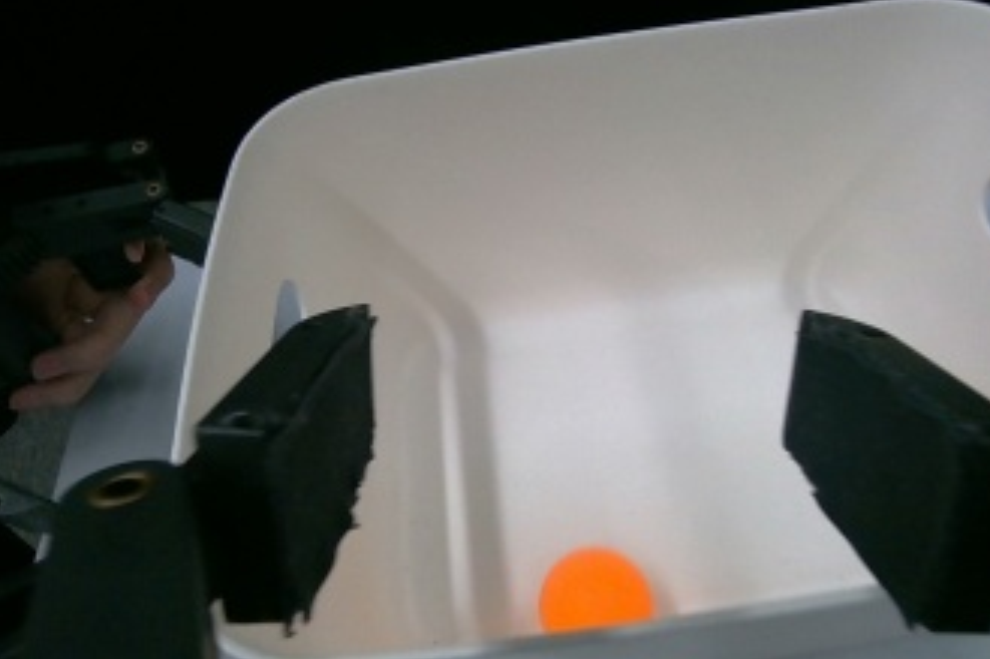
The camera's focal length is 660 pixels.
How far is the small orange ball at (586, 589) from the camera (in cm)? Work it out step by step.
Actual size ≈ 3.8 cm
Edge pixels: (543, 589), (648, 589)
Apparent size = 648 - 543 = 105 px
Distance from the camera = focal length × actual size / apparent size = 660 × 3.8 / 105 = 23.9 cm
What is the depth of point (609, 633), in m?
0.117
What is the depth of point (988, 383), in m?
0.242
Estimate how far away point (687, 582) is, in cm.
25.1
